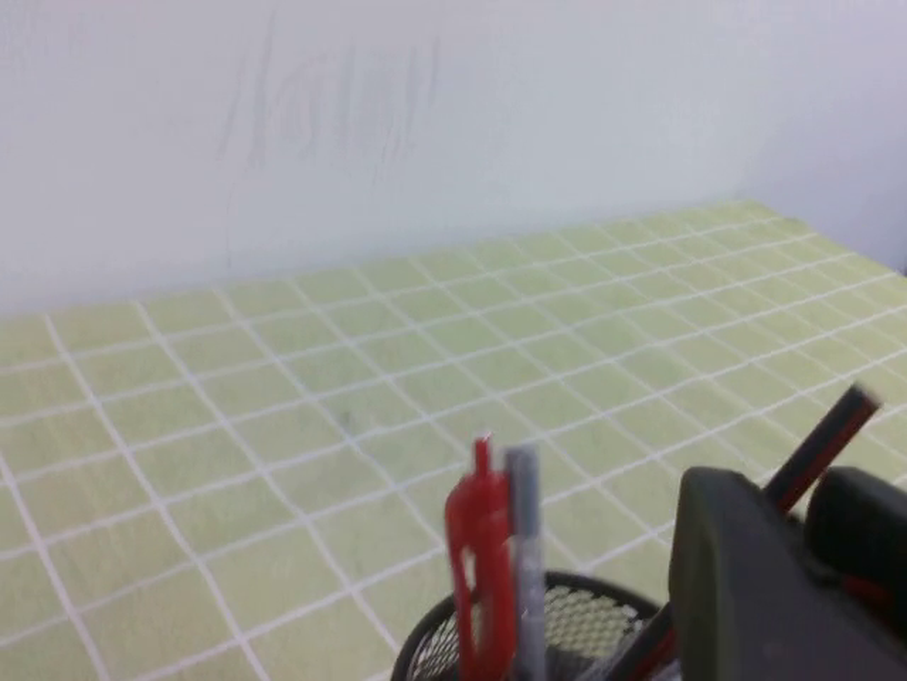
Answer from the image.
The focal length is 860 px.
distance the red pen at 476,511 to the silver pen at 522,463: 0.017 m.
